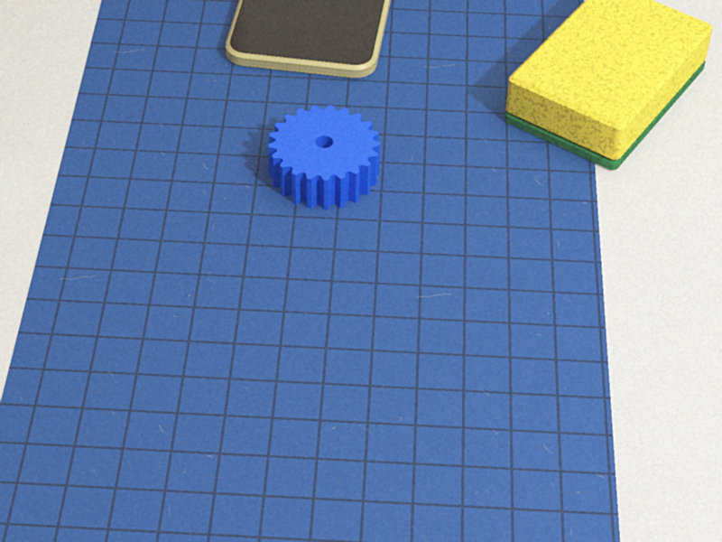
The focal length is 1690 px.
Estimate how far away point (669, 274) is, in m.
0.76
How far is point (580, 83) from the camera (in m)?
0.81
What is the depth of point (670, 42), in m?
0.83
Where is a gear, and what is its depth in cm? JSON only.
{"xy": [324, 157], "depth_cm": 78.4}
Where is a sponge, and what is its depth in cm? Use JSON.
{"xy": [607, 77], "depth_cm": 81.2}
